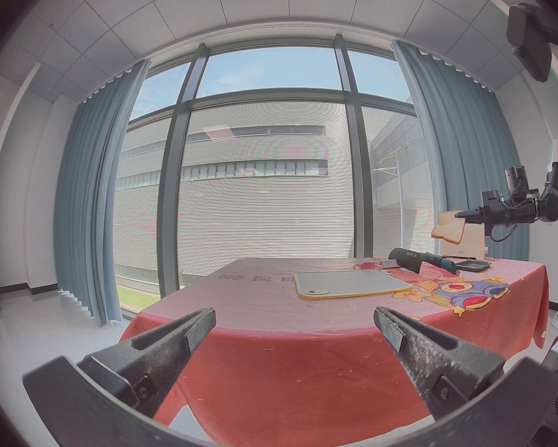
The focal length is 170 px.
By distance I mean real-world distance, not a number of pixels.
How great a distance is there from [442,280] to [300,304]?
307 mm

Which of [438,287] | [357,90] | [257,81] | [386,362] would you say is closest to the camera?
[386,362]

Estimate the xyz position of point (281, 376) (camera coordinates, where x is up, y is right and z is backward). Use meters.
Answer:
(-0.155, 0.000, -0.134)

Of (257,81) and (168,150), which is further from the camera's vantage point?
(257,81)

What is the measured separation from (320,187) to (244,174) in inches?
19.47

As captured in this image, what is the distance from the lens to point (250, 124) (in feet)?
3.541

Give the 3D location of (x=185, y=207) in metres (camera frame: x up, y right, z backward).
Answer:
(0.111, -0.647, -1.089)

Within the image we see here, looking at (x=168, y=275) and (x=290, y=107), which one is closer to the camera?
(x=168, y=275)

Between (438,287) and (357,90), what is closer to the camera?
(438,287)

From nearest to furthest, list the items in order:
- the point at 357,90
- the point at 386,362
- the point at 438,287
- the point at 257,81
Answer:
the point at 386,362
the point at 438,287
the point at 357,90
the point at 257,81

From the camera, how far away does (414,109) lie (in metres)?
0.937

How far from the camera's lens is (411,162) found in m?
0.981

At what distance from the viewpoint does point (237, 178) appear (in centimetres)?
106.7

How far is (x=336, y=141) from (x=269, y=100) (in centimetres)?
56.5

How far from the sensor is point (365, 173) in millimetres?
868

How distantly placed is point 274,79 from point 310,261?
1.372m

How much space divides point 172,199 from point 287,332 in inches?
46.20

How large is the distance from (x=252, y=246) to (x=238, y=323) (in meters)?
0.883

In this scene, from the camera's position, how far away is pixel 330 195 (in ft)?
3.345

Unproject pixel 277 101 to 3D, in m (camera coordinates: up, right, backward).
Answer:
(0.879, -0.023, -1.071)

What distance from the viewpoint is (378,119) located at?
1.009 m

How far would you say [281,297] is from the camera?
24.8 cm

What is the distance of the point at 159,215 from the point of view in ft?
3.097
